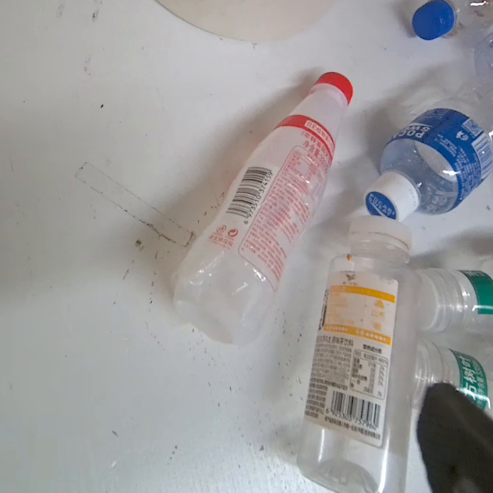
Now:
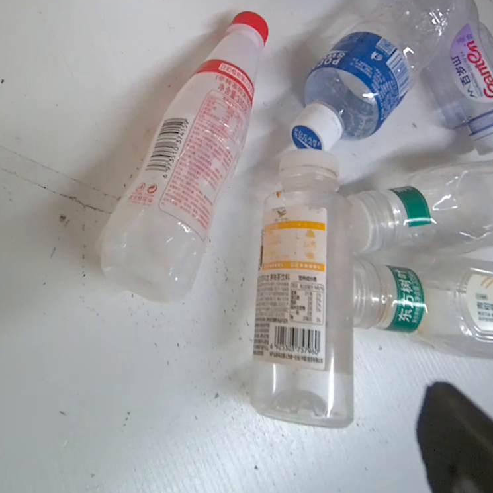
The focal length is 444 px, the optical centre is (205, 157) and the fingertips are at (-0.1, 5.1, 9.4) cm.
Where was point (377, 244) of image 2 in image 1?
[442, 325]
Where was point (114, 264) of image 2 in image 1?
[188, 299]
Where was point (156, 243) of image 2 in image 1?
[231, 286]
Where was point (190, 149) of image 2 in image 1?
[272, 200]
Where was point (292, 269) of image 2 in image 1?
[356, 336]
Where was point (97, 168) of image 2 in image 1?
[176, 201]
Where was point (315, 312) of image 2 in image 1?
[377, 385]
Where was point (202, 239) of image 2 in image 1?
[273, 289]
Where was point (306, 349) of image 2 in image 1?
[363, 421]
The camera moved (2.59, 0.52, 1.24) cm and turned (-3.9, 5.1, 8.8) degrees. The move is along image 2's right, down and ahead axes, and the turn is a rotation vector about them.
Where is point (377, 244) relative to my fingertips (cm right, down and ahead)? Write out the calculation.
Same point in image 1: (442, 325)
Lens distortion: small
With the camera's turn undone = (442, 325) rotated by (3.9, -5.1, -8.8) degrees = (408, 252)
Parallax in x = 408 − 377 = 31 px
Pixels from centre = 408 − 205 = 203 px
Depth = (focal length × move right − pixels from centre × move ahead) / parallax = (444 × 2.59 − 203 × 1.24) / 31 = (1149.96 − 251.72) / 31 = 898.24 / 31 = 29.0 cm
Right of the camera ≈ 11.3 cm
Down from the camera ≈ 5.3 cm
From the fingertips = (right, down, depth) − fingertips = (11.3, 5.3, 29.0) − (-0.1, 5.1, 9.4) = (11.4, 0.2, 19.6) cm
Would the fingertips close on that exact spot? no
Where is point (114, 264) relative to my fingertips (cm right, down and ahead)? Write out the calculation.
Same point in image 1: (188, 299)
Lens distortion: small
With the camera's turn undone = (188, 299) rotated by (3.9, -5.1, -8.8) degrees = (168, 271)
Parallax in x = 168 − 114 = 54 px
Pixels from centre = 168 − 205 = -37 px
Depth = (focal length × move right − pixels from centre × move ahead) / parallax = (444 × 2.59 − (-37) × 1.24) / 54 = (1149.96 − (-45.88)) / 54 = 1195.84 / 54 = 22.1 cm
Right of the camera ≈ -4.5 cm
Down from the camera ≈ 5.0 cm
From the fingertips = (right, down, depth) − fingertips = (-4.5, 5.0, 22.1) − (-0.1, 5.1, 9.4) = (-4.4, -0.1, 12.7) cm
Would the fingertips close on that exact spot? no
